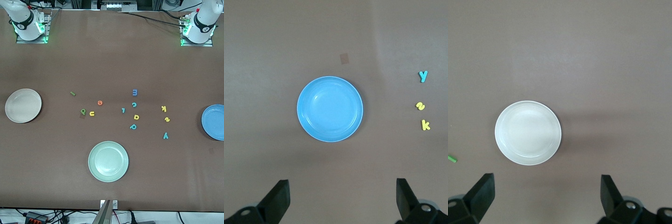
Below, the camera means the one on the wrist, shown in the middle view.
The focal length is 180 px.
* **tip-to-blue plate at pixel (329, 109) offset:** Left 2.7 inches, up 1.7 inches, forward 15.7 inches.
